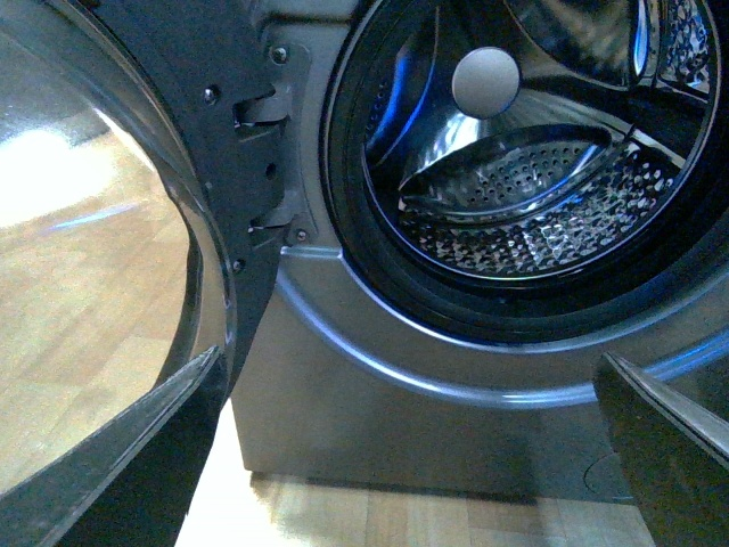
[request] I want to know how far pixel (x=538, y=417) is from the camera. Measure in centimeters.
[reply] about 50 centimeters
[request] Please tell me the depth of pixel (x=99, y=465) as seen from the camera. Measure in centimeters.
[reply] about 6 centimeters
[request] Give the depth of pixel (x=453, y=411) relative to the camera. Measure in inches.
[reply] about 20 inches
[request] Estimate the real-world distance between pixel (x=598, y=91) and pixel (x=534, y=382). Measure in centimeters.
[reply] about 51 centimeters
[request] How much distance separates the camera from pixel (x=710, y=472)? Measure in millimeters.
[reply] about 69 millimeters
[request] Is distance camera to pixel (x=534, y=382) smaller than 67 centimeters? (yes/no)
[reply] yes
